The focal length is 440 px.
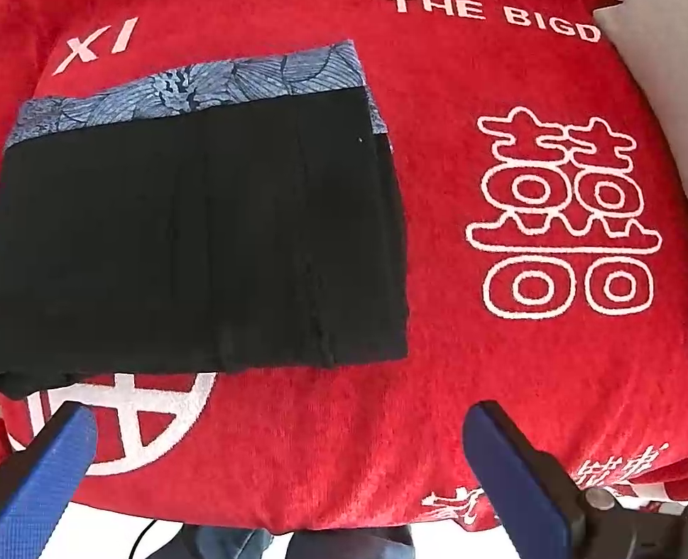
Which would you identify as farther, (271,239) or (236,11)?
(236,11)

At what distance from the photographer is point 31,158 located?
23.0cm

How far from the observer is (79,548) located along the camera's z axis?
0.823 meters

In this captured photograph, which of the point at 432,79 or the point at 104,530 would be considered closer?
the point at 432,79

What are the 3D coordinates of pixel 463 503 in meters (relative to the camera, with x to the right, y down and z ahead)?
(0.099, 0.172, 0.304)

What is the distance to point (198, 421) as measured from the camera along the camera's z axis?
287 millimetres

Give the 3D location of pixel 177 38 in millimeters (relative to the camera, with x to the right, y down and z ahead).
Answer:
(-146, -226, 342)

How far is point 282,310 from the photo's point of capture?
226mm

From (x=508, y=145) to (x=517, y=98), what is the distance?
5.1cm

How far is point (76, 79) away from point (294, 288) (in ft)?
1.094

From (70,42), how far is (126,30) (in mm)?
80

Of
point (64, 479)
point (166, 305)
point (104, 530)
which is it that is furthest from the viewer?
point (104, 530)

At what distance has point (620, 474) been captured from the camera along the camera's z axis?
1.082 ft

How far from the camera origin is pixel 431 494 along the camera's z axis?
30.3 centimetres

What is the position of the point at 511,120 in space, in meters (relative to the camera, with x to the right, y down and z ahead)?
(0.140, -0.127, 0.323)

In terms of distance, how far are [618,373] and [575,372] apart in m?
0.045

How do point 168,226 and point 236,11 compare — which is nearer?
point 168,226

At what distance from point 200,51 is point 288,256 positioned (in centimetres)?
23.8

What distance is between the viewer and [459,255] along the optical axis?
302 millimetres

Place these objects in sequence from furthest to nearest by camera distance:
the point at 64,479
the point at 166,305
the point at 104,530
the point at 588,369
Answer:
the point at 104,530
the point at 588,369
the point at 166,305
the point at 64,479

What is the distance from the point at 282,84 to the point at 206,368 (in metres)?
0.170

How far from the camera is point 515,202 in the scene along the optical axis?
310mm

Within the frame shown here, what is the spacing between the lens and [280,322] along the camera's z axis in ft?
0.740
